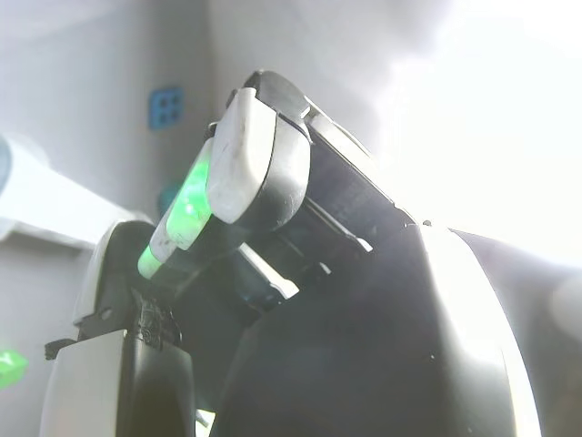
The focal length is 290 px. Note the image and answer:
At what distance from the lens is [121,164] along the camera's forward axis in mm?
316

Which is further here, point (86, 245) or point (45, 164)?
point (86, 245)

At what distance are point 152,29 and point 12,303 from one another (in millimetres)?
306

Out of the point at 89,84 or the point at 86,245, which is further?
the point at 86,245

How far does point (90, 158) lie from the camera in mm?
280

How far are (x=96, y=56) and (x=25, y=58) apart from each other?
0.05 metres

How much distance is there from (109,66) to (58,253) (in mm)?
204

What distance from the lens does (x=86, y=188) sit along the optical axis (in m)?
0.29

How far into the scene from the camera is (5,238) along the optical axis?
25.7 centimetres

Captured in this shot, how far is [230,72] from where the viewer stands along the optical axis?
349 millimetres

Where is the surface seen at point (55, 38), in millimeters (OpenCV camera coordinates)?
(-181, -135, 206)

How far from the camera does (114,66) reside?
253 millimetres

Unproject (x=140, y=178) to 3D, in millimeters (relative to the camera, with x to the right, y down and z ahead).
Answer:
(-200, -57, 352)

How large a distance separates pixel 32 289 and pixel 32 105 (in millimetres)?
204

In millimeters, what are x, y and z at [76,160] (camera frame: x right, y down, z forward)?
(-212, -61, 268)

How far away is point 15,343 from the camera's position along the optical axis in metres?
0.32

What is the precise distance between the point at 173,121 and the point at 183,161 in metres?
0.07

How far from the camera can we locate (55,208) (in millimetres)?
279

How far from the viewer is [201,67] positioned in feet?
1.11

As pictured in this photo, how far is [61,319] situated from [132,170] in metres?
0.21

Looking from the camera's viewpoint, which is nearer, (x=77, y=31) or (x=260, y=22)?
(x=77, y=31)
